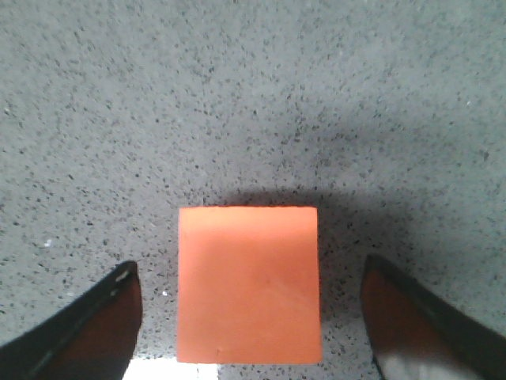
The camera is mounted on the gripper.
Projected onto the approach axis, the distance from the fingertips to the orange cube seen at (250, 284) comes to 0.031 metres.
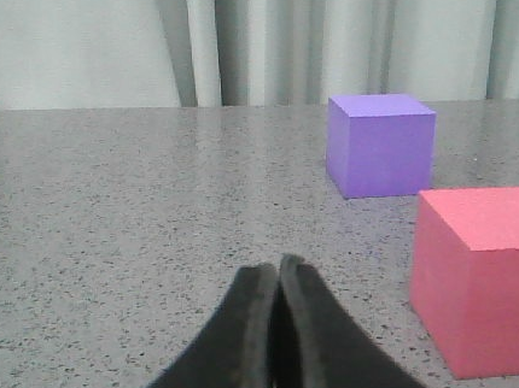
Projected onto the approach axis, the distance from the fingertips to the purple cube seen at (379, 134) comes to 0.288 metres.
